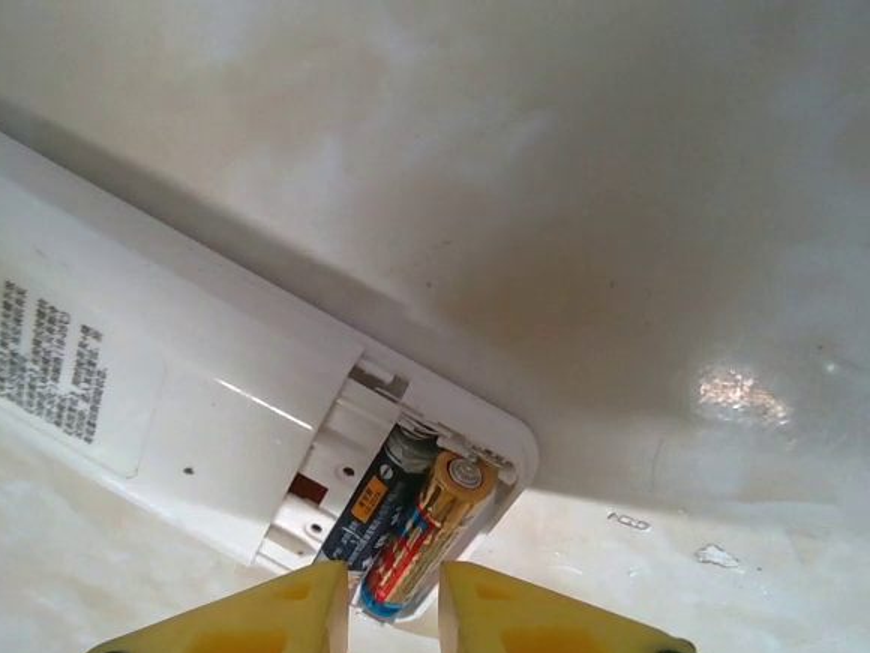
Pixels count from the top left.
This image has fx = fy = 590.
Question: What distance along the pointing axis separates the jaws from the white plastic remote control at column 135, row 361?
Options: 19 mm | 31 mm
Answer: 19 mm

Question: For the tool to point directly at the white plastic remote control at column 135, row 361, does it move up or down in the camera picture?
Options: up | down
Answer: up

